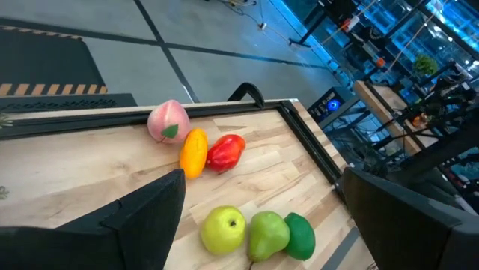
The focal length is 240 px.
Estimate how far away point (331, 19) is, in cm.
457.6
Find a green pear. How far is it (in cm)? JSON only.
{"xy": [268, 226], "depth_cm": 42.9}
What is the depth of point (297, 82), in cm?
364.1
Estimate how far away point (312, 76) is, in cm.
422.5
